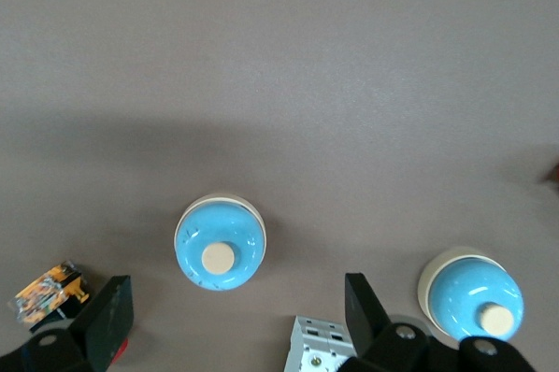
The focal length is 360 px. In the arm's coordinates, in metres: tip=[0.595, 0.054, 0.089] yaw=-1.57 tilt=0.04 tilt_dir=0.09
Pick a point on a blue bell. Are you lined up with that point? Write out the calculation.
Blue bell: at (219, 243)
Spot straight below the gripper: (244, 235)
Offset right in the image ≈ -0.015 m
Offset up in the image ≈ -0.003 m
Image right, in the arm's axes = (cos(yaw), sin(yaw)) = (cos(-1.57), sin(-1.57)) = (0.001, -1.000)
Image up, in the arm's axes = (-sin(yaw), cos(yaw)) = (1.000, 0.001)
Move = offset right × image right + offset up × image up = -0.015 × (0.001, -1.000) + (-0.003) × (1.000, 0.001) = (-0.003, 0.015) m
Goal = tip + move = (0.595, 0.054) + (-0.003, 0.015) = (0.592, 0.069) m
Distance to move = √((-0.003)² + 0.015²) = 0.015 m
Lined up (within 0.02 m)? 0.015 < 0.02, so yes
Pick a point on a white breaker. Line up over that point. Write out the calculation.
White breaker: at (322, 350)
Spot straight below the gripper: (244, 235)
Offset right in the image ≈ 0.049 m
Offset up in the image ≈ -0.075 m
Image right, in the arm's axes = (cos(yaw), sin(yaw)) = (cos(-1.57), sin(-1.57)) = (0.001, -1.000)
Image up, in the arm's axes = (-sin(yaw), cos(yaw)) = (1.000, 0.001)
Move = offset right × image right + offset up × image up = 0.049 × (0.001, -1.000) + (-0.075) × (1.000, 0.001) = (-0.075, -0.049) m
Goal = tip + move = (0.595, 0.054) + (-0.075, -0.049) = (0.520, 0.005) m
Distance to move = √((-0.075)² + (-0.049)²) = 0.090 m
Already lined up (within 0.02 m)? 0.090 ≥ 0.02, so no
